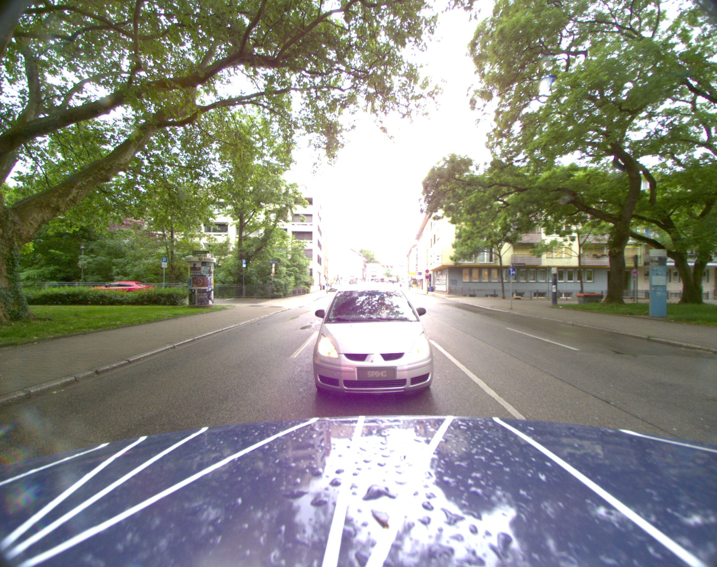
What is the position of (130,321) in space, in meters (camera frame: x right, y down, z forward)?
(-8.19, 1.37, 9.51)

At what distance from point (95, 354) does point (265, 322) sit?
5778mm

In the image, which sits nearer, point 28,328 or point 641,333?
point 28,328

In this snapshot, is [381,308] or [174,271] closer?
[381,308]

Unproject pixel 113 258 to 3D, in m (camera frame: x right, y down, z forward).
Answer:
(-23.33, -2.43, 25.39)

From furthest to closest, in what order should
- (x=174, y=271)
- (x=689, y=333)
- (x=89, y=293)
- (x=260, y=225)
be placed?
(x=260, y=225) → (x=174, y=271) → (x=89, y=293) → (x=689, y=333)

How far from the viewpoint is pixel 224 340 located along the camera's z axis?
8168mm

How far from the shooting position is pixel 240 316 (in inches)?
510

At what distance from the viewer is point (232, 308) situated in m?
16.2

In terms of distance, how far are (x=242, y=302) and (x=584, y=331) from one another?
2095cm

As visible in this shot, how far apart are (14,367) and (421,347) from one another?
7.70 m

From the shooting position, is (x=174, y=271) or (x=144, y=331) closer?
(x=144, y=331)

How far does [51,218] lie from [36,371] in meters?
6.10

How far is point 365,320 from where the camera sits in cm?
601

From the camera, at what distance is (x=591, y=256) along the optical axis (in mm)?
32851

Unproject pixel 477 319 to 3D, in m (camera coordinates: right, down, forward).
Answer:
(5.49, 1.66, 11.94)

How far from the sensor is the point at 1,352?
226 inches

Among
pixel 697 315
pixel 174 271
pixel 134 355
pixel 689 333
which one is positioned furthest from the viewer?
pixel 174 271

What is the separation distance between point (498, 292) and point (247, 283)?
101 feet

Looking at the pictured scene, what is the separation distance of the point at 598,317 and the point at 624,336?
4498mm

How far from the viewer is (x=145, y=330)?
29.6 feet

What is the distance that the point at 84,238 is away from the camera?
1003 inches

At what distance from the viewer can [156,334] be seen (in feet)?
27.7
